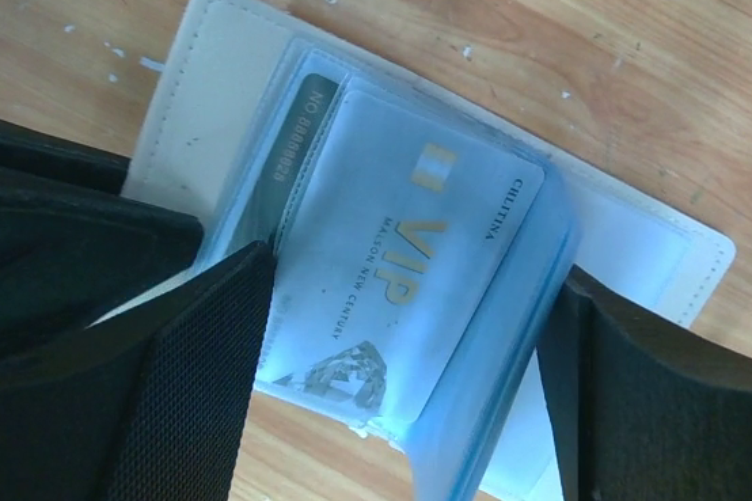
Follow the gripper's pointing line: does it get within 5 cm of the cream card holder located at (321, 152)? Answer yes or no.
Yes.

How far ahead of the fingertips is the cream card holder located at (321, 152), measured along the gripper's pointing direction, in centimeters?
1.1 cm.

